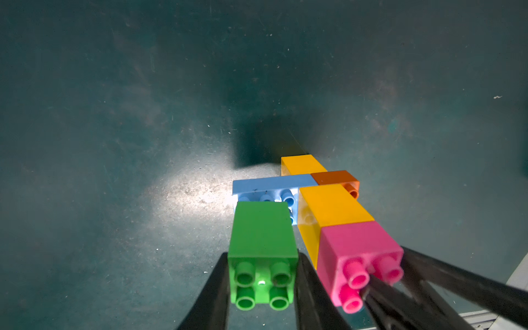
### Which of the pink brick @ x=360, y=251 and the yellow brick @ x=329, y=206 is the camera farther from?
The yellow brick

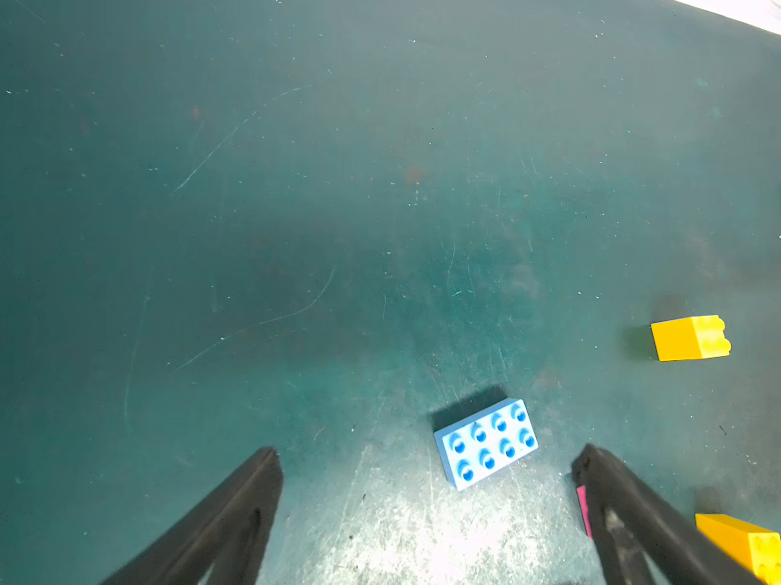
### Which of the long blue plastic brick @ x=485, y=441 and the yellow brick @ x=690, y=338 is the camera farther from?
The yellow brick

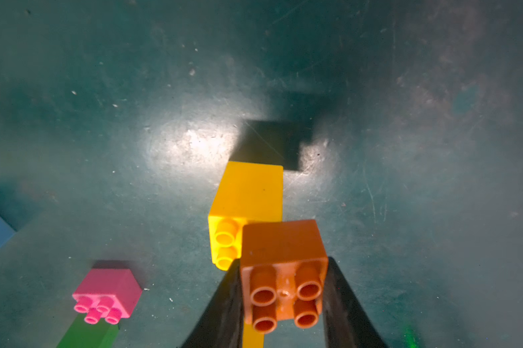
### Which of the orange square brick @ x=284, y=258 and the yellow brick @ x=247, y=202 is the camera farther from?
The yellow brick

